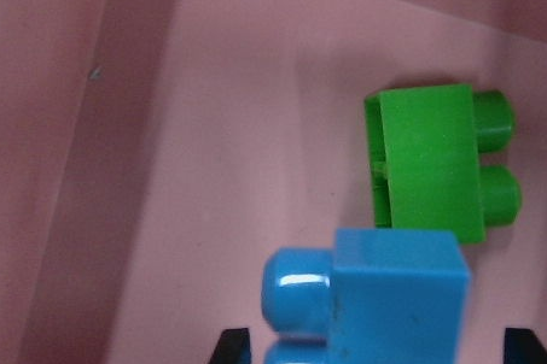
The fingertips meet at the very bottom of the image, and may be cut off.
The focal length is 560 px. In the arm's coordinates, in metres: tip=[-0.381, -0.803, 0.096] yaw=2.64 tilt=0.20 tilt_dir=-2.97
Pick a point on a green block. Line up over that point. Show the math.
Green block: pixel (429, 133)
Going straight down, the gripper lands at: (383, 347)
Error right in the picture ≈ 0.033 m
Error up in the picture ≈ 0.064 m
Picture right, in the arm's axes = (cos(yaw), sin(yaw)) = (cos(2.64), sin(2.64)) = (-0.877, 0.481)
Picture up, in the arm's axes = (-sin(yaw), cos(yaw)) = (-0.481, -0.877)
Move = error right × picture right + error up × picture up = 0.033 × (-0.877, 0.481) + 0.064 × (-0.481, -0.877) = (-0.060, -0.040) m
Target = tip + move = (-0.381, -0.803) + (-0.060, -0.040) = (-0.441, -0.843) m
Length of the move = √((-0.060)² + (-0.040)²) = 0.072 m
Lined up already (within 0.02 m)? 0.072 ≥ 0.02, so no
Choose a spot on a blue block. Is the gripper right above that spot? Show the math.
Blue block: pixel (365, 313)
Going straight down, the gripper lands at: (383, 347)
Error right in the picture ≈ -0.008 m
Error up in the picture ≈ 0.014 m
Picture right, in the arm's axes = (cos(yaw), sin(yaw)) = (cos(2.64), sin(2.64)) = (-0.877, 0.481)
Picture up, in the arm's axes = (-sin(yaw), cos(yaw)) = (-0.481, -0.877)
Move = error right × picture right + error up × picture up = -0.008 × (-0.877, 0.481) + 0.014 × (-0.481, -0.877) = (0.000, -0.016) m
Target = tip + move = (-0.381, -0.803) + (0.000, -0.016) = (-0.381, -0.819) m
Length of the move = √(0.000² + (-0.016)²) = 0.016 m
Lined up (within 0.02 m)? 0.016 < 0.02, so yes
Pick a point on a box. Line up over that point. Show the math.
Box: pixel (176, 27)
Going straight down, the gripper lands at: (383, 347)
Error right in the picture ≈ -0.068 m
Error up in the picture ≈ 0.112 m
Picture right, in the arm's axes = (cos(yaw), sin(yaw)) = (cos(2.64), sin(2.64)) = (-0.877, 0.481)
Picture up, in the arm's axes = (-sin(yaw), cos(yaw)) = (-0.481, -0.877)
Move = error right × picture right + error up × picture up = -0.068 × (-0.877, 0.481) + 0.112 × (-0.481, -0.877) = (0.006, -0.131) m
Target = tip + move = (-0.381, -0.803) + (0.006, -0.131) = (-0.375, -0.934) m
Length of the move = √(0.006² + (-0.131)²) = 0.131 m
Lined up already (within 0.02 m)? 0.131 ≥ 0.02, so no
